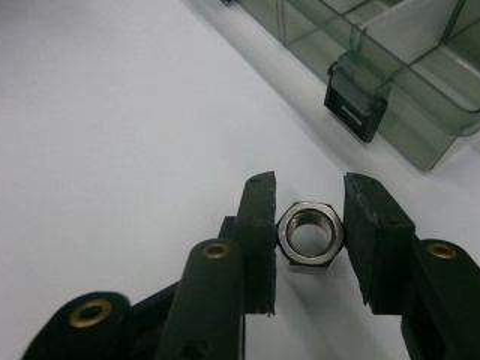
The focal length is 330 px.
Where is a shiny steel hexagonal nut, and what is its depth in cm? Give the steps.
Position in the image: (308, 213)
Edge pixels: (310, 203), (310, 266)
Apparent span = 266 - 203 = 63 px
Physical span ~ 1.8 cm
Depth = focal length * physical span / apparent span = 330 * 1.8 / 63 = 9.4 cm
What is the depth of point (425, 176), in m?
0.133
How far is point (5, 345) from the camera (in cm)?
11.1
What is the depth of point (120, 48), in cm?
17.5
